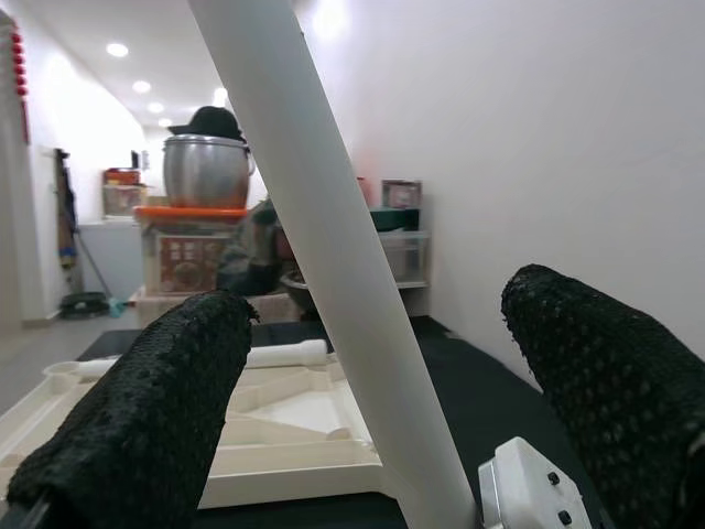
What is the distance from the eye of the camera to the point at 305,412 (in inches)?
23.27

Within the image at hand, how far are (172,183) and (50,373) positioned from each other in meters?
0.726

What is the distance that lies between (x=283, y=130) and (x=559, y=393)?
0.106m

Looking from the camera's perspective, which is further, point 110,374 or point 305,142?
point 305,142

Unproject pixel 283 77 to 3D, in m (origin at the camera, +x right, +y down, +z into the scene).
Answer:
(-0.022, -0.055, 0.134)

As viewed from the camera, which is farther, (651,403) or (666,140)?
(666,140)

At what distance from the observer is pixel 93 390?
64 millimetres

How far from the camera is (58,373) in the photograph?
24.22 inches

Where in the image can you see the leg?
[332,254]

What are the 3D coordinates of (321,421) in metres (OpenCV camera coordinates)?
(-0.045, 0.201, 0.568)

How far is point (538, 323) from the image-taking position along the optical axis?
8.4 centimetres

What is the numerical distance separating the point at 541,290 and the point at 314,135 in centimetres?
8.7

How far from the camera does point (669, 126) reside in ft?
1.791

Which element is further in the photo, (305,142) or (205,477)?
(305,142)

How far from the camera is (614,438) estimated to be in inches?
2.68

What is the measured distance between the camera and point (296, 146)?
0.474ft

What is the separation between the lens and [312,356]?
0.676 metres
